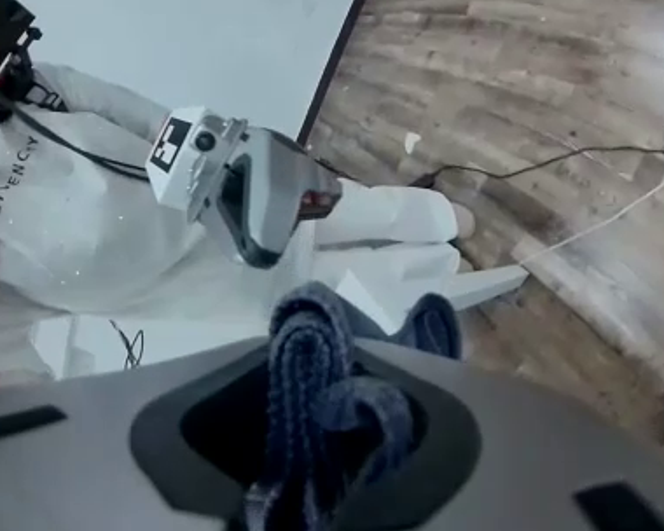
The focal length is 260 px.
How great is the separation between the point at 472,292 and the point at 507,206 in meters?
0.532

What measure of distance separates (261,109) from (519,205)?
1.625 m

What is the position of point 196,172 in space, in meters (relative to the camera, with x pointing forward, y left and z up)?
(0.181, 0.107, 0.071)

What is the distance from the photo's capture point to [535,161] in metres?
0.707

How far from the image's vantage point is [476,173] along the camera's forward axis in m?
0.879

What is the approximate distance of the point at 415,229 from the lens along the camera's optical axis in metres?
0.830

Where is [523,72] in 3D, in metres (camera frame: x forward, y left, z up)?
(0.669, -0.709, 0.636)

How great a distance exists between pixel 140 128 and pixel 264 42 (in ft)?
5.001

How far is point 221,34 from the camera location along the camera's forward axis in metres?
1.118

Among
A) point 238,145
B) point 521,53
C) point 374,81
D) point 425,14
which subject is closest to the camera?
point 238,145

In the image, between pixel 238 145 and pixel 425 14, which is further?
pixel 425 14

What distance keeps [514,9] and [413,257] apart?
105.8 centimetres

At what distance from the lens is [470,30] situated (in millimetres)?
777

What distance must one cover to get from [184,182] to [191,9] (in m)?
1.747

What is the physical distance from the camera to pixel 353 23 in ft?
4.376

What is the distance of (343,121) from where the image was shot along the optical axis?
4.826ft

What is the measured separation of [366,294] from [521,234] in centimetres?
75.7

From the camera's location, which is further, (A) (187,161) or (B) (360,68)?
(B) (360,68)

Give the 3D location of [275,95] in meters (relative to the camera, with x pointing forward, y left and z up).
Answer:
(1.521, 0.379, 1.156)

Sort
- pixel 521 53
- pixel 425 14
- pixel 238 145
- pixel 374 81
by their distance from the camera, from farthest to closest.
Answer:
pixel 374 81
pixel 425 14
pixel 521 53
pixel 238 145

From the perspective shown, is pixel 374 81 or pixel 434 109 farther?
pixel 374 81

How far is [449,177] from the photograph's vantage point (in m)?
0.963

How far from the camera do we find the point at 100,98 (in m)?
0.257
